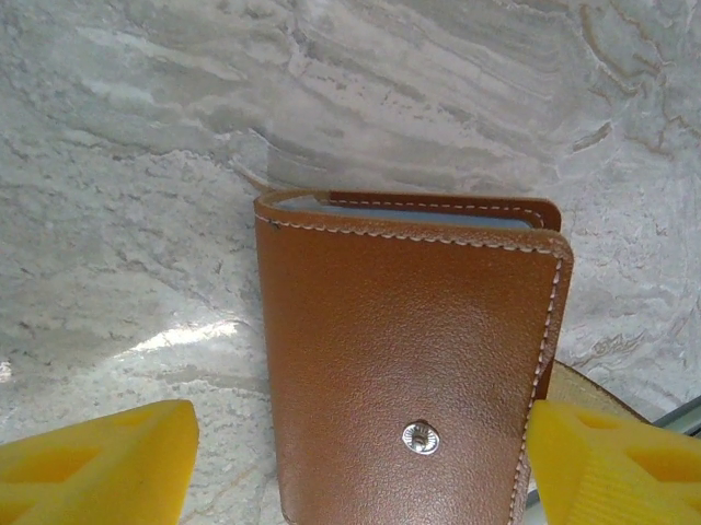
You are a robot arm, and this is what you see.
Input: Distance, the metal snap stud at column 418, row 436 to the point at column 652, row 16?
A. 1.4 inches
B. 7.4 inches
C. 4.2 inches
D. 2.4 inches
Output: B
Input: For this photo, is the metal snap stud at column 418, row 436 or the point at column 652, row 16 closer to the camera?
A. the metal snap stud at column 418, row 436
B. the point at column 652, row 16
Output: A
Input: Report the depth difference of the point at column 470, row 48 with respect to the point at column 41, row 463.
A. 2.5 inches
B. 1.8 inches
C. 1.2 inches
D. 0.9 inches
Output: A
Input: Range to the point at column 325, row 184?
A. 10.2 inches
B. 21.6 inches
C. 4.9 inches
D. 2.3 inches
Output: C
